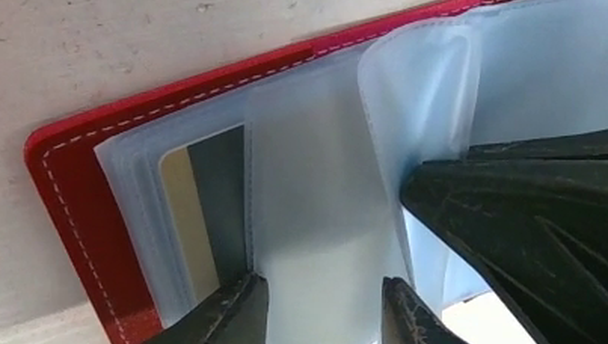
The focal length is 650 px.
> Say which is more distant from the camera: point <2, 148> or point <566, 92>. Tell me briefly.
Probably point <566, 92>.
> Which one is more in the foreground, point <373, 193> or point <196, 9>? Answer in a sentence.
Point <196, 9> is closest.
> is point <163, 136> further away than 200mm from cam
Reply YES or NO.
NO
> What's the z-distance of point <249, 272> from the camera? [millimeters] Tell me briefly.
Looks like 148mm.
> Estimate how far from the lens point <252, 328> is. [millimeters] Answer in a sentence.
I'd estimate 136mm.
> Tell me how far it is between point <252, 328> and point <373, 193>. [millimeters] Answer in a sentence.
I'd say 44mm.
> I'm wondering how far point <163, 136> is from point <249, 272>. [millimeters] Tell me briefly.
Straight line: 40mm.
